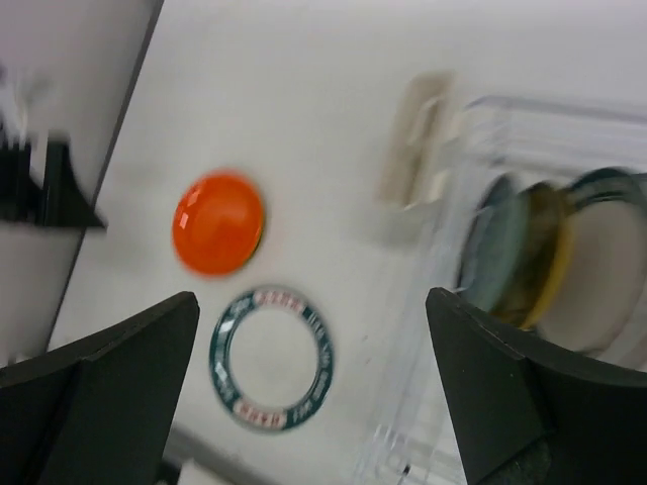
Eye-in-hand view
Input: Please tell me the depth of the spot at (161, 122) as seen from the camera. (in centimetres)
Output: 64.8 centimetres.
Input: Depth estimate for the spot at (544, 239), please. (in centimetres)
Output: 29.9 centimetres.
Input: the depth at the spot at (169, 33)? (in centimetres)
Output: 67.2 centimetres.
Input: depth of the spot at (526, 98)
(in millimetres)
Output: 444 millimetres.
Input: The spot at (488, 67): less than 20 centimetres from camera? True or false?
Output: False.
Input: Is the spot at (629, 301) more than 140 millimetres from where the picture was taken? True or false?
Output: True.
